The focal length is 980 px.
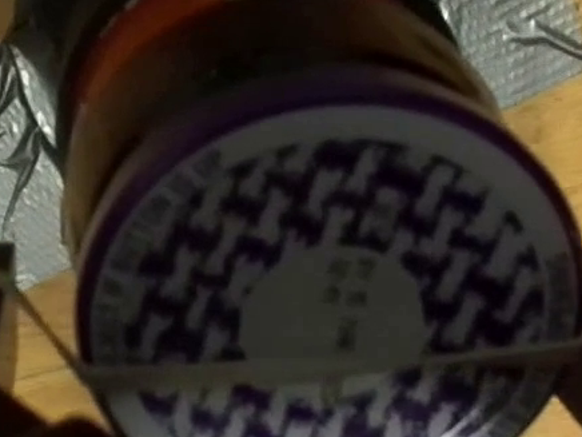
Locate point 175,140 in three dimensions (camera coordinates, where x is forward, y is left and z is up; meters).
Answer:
(0.122, 0.014, 0.010)

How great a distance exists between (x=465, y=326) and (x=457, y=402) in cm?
1.1

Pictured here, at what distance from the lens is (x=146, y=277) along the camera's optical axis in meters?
0.13

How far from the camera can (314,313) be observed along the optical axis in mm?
133

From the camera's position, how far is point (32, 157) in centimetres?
25.6

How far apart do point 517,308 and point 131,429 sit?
0.05 metres

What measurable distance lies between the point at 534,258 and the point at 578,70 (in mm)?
148

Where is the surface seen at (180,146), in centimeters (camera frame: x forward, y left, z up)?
(12.1, 1.4, 0.9)

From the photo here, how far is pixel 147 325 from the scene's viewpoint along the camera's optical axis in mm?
130

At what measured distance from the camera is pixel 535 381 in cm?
14.4

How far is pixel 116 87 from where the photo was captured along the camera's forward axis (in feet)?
0.49

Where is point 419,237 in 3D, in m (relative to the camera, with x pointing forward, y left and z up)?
(0.131, -0.016, -0.002)

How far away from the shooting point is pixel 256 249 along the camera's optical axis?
128mm

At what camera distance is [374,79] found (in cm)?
12.4

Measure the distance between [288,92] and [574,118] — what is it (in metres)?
0.17

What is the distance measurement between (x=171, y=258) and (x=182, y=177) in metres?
0.01

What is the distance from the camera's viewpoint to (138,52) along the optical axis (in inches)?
5.96

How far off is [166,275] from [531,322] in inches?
1.95
